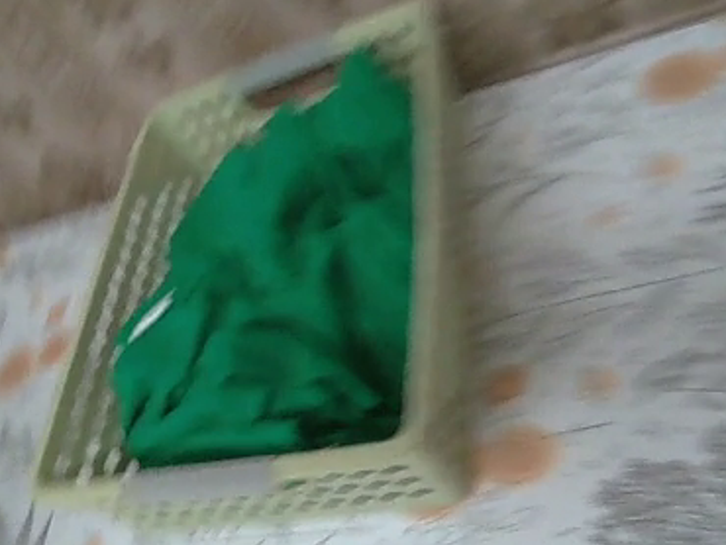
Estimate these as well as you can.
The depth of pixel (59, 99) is fifty-nine centimetres.
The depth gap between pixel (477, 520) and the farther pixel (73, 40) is twenty centimetres.
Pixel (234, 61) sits fifty-five centimetres from the camera.
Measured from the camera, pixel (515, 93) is fifty centimetres away.
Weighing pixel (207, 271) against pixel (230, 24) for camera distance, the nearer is pixel (207, 271).
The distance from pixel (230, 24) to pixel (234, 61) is three centimetres.
